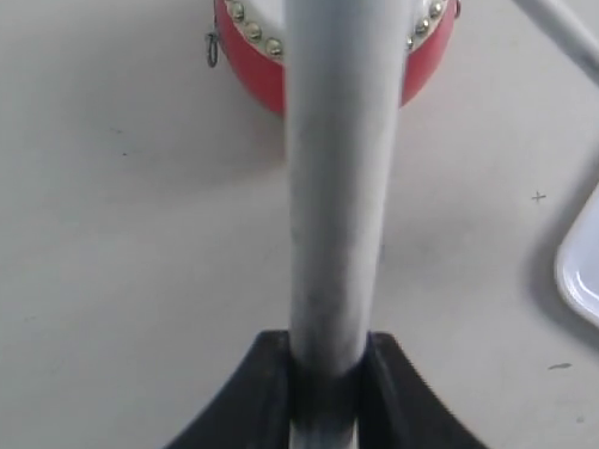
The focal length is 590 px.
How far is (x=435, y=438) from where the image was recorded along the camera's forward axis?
7.9 centimetres

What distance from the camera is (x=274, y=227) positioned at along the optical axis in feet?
1.27

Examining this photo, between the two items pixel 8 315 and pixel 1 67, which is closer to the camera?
pixel 8 315

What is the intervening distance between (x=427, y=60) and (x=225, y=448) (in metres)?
0.29

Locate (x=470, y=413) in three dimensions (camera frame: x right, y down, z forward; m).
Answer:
(0.105, 0.116, 0.361)

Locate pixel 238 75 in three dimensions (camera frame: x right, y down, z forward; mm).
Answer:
(-36, -88, 349)

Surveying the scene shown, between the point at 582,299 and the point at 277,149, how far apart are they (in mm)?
219

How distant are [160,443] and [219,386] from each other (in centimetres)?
4.7

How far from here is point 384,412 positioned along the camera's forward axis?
8.6 cm

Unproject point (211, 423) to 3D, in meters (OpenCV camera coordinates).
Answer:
(-0.012, 0.027, 0.082)

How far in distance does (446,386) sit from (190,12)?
0.31 m

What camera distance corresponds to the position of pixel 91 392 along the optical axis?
0.37 meters

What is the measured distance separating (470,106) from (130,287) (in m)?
0.26

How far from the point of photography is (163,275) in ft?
1.26

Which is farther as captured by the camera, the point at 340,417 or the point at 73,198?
the point at 73,198

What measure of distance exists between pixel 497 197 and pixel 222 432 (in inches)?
13.41

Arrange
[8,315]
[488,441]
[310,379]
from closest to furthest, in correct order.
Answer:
[310,379] < [488,441] < [8,315]

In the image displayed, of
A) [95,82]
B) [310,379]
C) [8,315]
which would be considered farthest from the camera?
[95,82]

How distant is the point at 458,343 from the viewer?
369mm

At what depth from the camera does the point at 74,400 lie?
14.66 inches

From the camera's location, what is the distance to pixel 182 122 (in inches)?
15.96

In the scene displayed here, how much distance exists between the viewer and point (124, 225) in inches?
15.46
